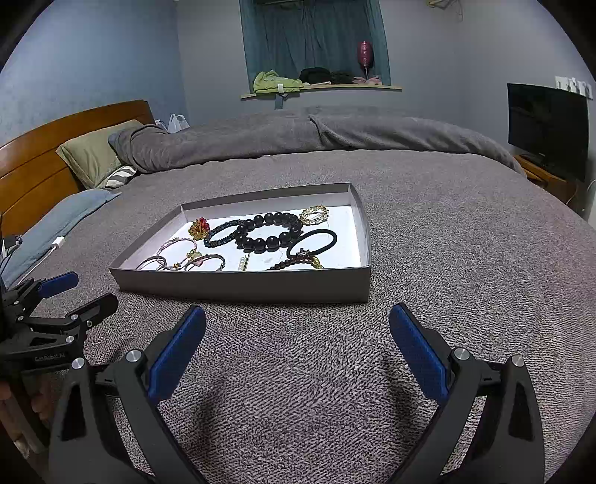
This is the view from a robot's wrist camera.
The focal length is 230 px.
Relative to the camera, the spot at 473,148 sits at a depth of 57.0 centimeters.
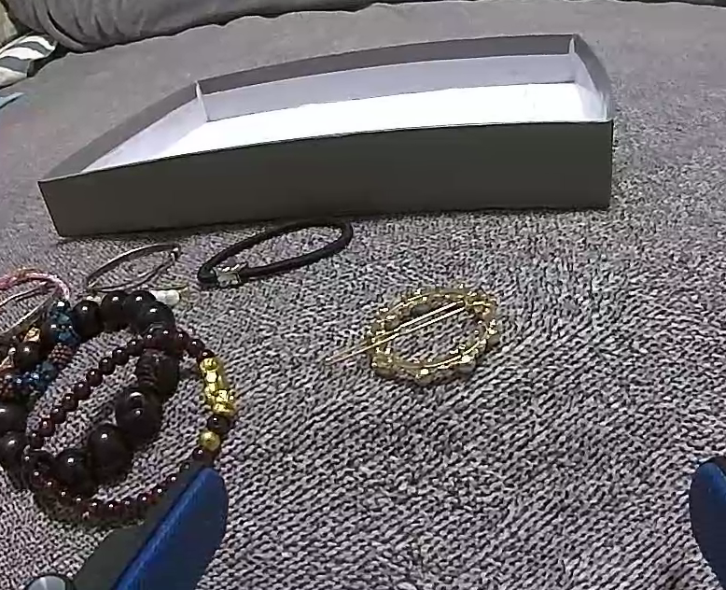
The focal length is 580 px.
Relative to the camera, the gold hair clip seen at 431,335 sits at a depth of 16.9 centimeters.
